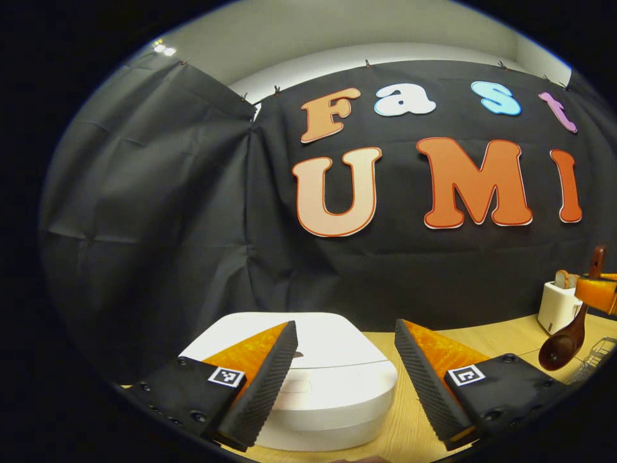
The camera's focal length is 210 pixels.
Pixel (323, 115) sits 784 millimetres from the camera.
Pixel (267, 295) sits 849 millimetres from the camera.
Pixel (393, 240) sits 606 millimetres from the camera.
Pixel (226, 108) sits 913 millimetres from the camera.
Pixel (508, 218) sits 397 millimetres from the camera.
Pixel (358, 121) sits 685 millimetres from the camera.
